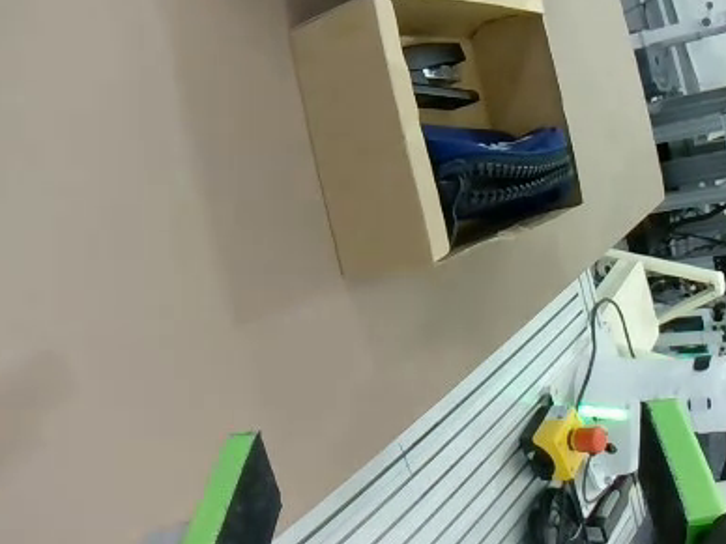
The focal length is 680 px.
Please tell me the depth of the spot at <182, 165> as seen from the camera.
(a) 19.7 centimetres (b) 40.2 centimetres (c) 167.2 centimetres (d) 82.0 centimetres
(b) 40.2 centimetres
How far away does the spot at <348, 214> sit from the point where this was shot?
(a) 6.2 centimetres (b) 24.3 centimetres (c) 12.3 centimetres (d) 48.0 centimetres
(d) 48.0 centimetres
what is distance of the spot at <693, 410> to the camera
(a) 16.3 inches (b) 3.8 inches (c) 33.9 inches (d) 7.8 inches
(c) 33.9 inches
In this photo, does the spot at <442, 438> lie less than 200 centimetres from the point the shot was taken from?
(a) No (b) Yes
(b) Yes
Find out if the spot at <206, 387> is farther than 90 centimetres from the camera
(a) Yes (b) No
(b) No
